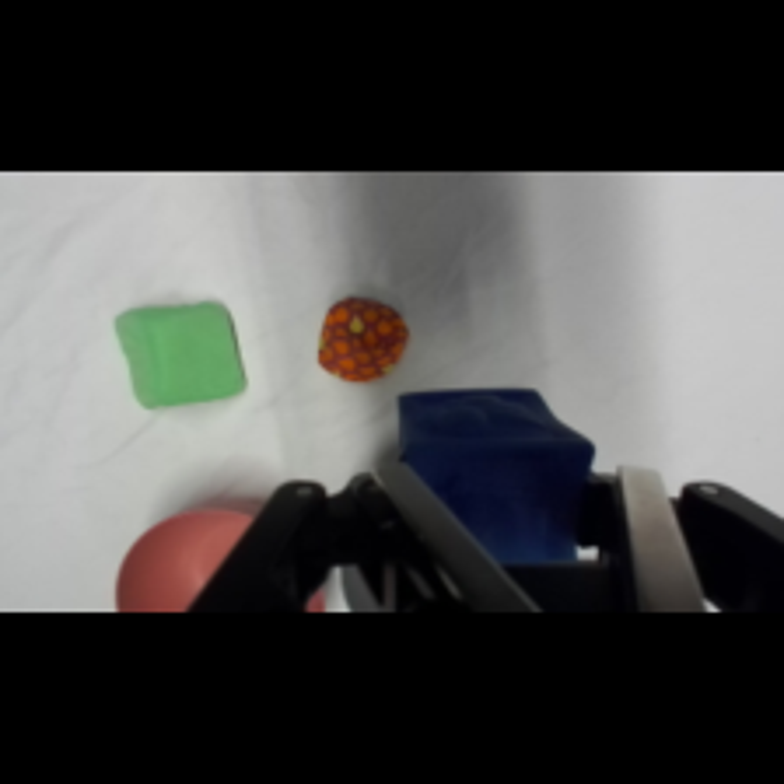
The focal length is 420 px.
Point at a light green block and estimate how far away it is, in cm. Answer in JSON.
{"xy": [176, 355], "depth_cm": 32.7}
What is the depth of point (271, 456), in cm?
38.3
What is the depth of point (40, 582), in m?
0.413
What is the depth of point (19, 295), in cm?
36.3
